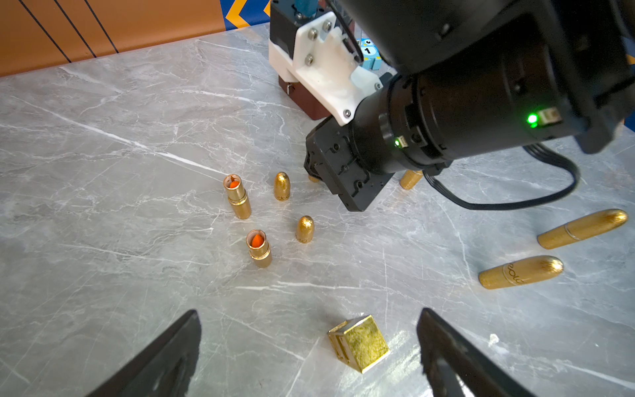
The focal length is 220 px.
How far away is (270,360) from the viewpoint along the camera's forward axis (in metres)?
0.193

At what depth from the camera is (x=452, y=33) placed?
0.248 ft

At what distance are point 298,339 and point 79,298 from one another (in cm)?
20.4

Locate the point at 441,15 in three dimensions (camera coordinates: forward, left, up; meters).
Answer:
(0.073, -0.043, 0.055)

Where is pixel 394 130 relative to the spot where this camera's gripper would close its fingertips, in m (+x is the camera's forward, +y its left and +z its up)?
(0.038, -0.050, 0.086)

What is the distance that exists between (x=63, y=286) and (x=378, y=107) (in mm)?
312

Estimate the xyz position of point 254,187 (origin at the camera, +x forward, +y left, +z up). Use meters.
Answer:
(0.273, 0.069, 0.007)

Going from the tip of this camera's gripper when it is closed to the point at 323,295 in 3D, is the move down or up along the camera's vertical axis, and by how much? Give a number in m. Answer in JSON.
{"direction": "down", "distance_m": 0.044}

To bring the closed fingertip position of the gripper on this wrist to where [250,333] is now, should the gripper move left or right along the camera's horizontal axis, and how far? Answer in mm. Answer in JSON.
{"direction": "left", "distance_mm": 55}

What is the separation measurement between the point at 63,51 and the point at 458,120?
1.915 ft

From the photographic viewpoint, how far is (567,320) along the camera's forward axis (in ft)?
0.748

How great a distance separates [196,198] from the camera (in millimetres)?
260

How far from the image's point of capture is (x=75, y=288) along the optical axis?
20.8cm

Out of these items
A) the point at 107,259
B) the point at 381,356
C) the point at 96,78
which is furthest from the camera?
the point at 96,78

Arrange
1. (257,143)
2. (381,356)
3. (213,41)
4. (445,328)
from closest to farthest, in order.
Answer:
(445,328) → (381,356) → (257,143) → (213,41)

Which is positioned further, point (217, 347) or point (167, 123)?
point (167, 123)

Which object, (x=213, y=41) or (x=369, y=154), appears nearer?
(x=369, y=154)

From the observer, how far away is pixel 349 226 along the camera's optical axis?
258 mm

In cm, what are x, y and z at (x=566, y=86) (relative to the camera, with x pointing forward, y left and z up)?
(7.7, -8.9, 3.5)

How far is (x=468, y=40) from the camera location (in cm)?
7.6

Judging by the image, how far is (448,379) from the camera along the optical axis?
81 mm

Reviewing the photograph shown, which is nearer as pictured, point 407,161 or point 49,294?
point 407,161

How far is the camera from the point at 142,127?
30.4 cm

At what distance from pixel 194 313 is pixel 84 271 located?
213 millimetres

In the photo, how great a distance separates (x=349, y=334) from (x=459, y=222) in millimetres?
209

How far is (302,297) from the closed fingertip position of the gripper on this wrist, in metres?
0.132
